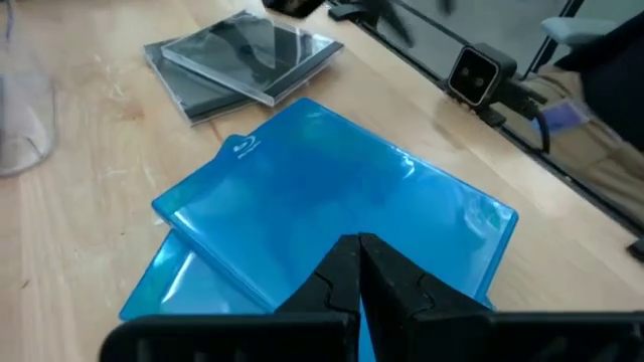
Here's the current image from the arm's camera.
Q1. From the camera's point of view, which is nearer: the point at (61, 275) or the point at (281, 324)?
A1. The point at (281, 324)

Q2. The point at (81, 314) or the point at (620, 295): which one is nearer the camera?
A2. The point at (81, 314)

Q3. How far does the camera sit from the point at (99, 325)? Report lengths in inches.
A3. Around 6.9 inches

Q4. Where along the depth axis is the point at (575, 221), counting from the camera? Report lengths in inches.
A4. Around 9.6 inches

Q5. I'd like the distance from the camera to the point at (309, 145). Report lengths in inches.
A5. Around 8.7 inches

